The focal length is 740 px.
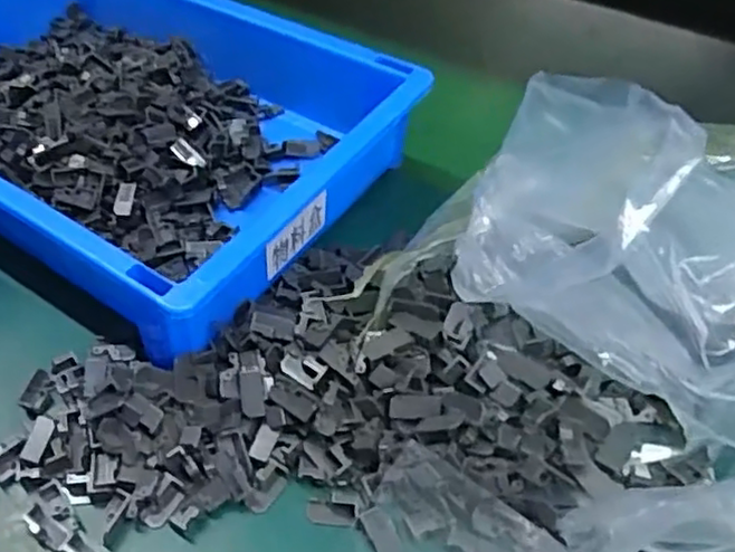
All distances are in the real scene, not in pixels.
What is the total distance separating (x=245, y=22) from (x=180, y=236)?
157 mm

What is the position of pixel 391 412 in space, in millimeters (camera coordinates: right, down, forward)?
(9, 59, 321)

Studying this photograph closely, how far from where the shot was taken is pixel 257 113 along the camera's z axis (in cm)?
46.6

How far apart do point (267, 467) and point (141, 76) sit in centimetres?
26.3

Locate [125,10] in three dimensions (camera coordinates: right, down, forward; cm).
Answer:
(-16.8, -18.4, 49.5)

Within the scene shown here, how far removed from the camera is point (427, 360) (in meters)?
0.34

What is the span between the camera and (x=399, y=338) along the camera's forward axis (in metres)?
0.33

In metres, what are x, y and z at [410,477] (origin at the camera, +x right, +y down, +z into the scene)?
(0.016, 0.083, 0.307)

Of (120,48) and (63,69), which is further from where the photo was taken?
(120,48)

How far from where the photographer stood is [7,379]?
1.133 ft

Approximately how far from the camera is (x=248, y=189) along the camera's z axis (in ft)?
1.36

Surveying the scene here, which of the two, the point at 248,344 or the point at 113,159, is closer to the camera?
the point at 248,344

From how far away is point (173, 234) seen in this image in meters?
0.39

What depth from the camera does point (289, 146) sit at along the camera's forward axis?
441 millimetres

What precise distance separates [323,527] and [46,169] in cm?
24.0

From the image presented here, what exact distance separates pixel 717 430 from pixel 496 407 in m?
0.12

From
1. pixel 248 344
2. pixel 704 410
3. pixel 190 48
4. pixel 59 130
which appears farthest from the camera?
pixel 190 48

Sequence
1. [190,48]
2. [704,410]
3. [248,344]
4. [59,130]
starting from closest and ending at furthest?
[704,410], [248,344], [59,130], [190,48]

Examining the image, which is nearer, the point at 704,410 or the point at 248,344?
the point at 704,410

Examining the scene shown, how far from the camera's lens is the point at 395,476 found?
30.7 centimetres

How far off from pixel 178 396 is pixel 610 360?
0.599 feet

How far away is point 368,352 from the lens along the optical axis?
33.1 centimetres

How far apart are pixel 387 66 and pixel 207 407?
220mm
